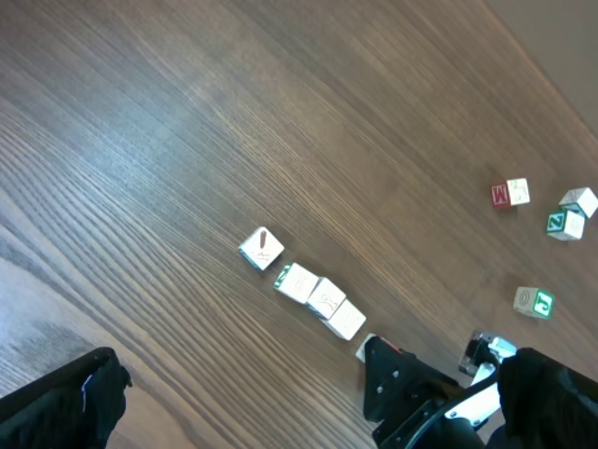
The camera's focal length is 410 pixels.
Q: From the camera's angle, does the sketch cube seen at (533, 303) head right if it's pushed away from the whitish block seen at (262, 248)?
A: Yes
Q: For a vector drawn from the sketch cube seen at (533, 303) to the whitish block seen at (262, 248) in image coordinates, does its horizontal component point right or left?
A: Left
